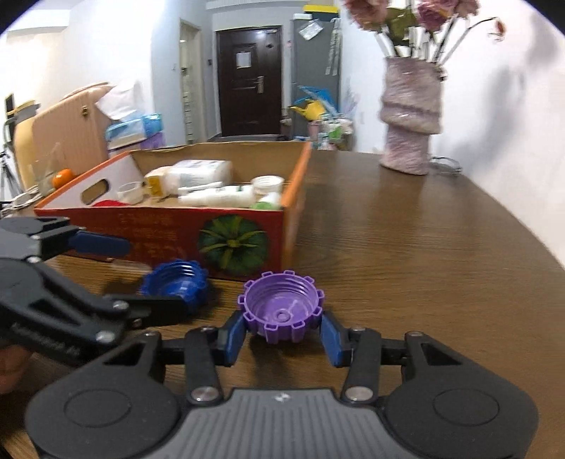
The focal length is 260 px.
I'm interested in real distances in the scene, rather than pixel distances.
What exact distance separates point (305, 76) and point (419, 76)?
2.620 m

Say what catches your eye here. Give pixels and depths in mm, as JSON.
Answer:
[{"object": "red-and-orange cardboard box", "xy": [170, 230], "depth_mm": 195}, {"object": "purple ridged plastic screw cap", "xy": [281, 311], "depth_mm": 148}, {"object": "brown wood-grain tabletop", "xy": [406, 247], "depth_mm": 262}]

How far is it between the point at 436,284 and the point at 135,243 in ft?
0.912

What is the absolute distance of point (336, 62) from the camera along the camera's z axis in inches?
88.88

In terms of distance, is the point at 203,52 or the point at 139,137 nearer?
the point at 139,137

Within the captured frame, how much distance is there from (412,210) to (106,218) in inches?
14.53

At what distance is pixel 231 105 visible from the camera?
4.076 meters

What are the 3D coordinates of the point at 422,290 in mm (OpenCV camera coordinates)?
(123, 31, 209)

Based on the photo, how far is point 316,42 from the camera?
2.136m

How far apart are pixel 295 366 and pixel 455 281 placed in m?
0.175

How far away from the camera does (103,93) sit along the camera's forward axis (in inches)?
16.68

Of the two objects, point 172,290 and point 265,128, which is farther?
point 265,128

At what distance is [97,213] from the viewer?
19.6cm

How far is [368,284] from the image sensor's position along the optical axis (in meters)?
0.218

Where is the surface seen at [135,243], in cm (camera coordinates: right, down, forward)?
(-13.5, -1.0, 21.2)

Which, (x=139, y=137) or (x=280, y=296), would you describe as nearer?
(x=280, y=296)

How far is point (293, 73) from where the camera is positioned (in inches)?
93.85

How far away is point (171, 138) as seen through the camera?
109.94 inches
